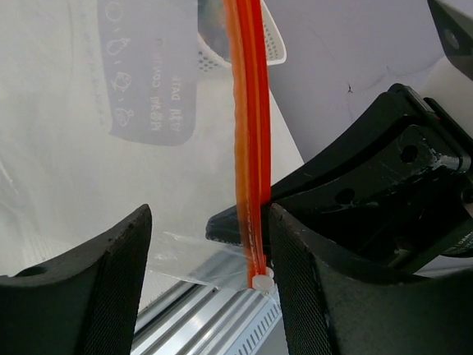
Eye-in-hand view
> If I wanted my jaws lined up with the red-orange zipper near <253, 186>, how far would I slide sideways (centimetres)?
I'd say 2.2 centimetres right.
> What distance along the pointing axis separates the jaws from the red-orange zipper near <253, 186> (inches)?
0.6 inches.
